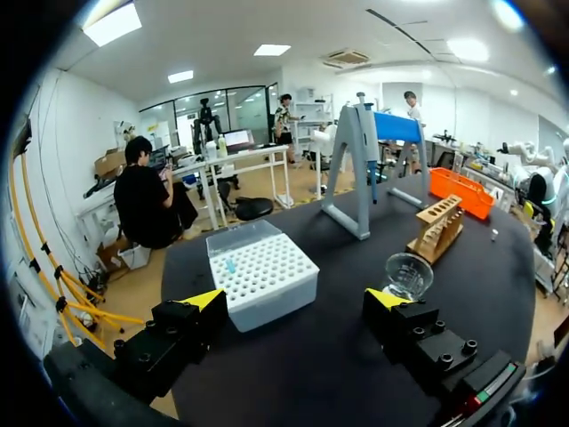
estimated depth of the spot at pixel x=315, y=110 ... 171.3 inches
the spot at pixel x=386, y=192 distance to camera ... 23.8 inches
lens-to-spot at pixel x=444, y=264 distance ... 11.5 inches
proximity winner the spot at pixel x=370, y=116 vs the spot at pixel x=306, y=318 ... the spot at pixel x=306, y=318
straight-line distance the spot at pixel x=357, y=314 to the spot at pixel x=315, y=110 ... 203.6 inches
shallower of the spot at pixel x=357, y=314 and the spot at pixel x=132, y=249 ... the spot at pixel x=357, y=314
Distance (the spot at pixel x=444, y=264, the spot at pixel x=370, y=116) ... 13.1 inches
straight-line distance the spot at pixel x=132, y=249 to the spot at pixel x=386, y=192 ... 79.7 inches
